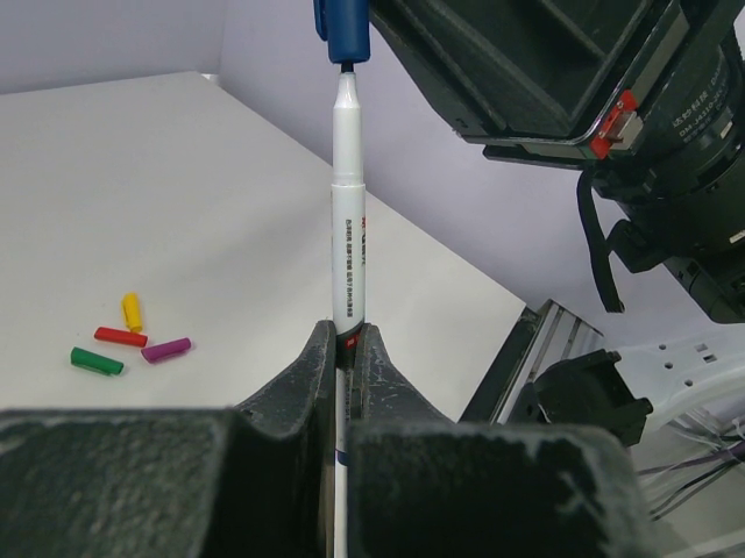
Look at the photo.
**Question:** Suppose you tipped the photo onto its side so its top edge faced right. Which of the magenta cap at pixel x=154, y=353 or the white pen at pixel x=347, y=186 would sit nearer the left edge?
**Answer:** The magenta cap.

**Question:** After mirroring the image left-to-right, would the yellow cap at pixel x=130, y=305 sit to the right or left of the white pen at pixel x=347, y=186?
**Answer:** Right.

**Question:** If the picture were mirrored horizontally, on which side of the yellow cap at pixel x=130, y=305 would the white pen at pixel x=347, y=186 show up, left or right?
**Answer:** Left.

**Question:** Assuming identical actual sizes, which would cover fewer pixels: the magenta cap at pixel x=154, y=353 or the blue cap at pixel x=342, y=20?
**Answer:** The magenta cap.

